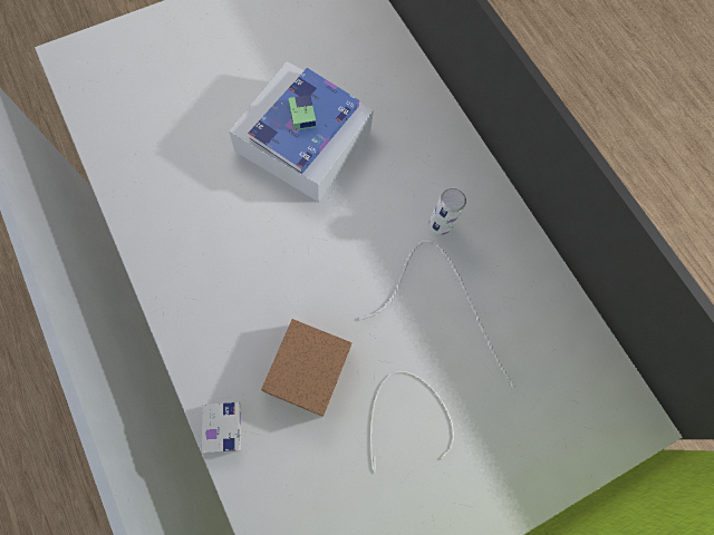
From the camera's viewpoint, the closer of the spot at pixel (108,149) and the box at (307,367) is the box at (307,367).
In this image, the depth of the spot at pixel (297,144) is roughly 112.6 centimeters.
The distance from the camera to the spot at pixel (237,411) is 102.3 centimeters.
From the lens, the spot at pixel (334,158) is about 114.4 centimeters away.
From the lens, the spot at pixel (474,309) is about 114.1 centimeters away.
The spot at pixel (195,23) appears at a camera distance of 134.1 centimeters.
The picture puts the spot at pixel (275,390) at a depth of 101.2 centimeters.
